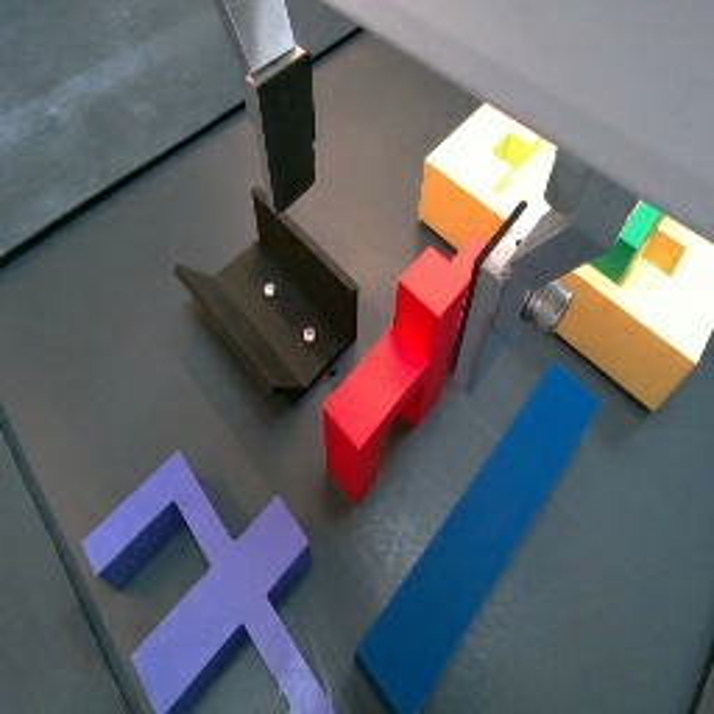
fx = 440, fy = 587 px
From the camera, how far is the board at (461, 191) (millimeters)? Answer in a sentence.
The board at (461, 191) sits 361 mm from the camera.
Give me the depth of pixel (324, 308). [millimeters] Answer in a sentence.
Pixel (324, 308) is at a depth of 357 mm.
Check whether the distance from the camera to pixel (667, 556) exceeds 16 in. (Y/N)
N
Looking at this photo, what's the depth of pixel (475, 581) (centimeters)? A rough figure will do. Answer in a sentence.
The camera sees pixel (475, 581) at a depth of 24 cm.
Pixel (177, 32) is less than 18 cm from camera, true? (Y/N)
N
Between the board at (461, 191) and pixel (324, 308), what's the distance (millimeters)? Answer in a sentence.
The straight-line distance between the board at (461, 191) and pixel (324, 308) is 135 mm.
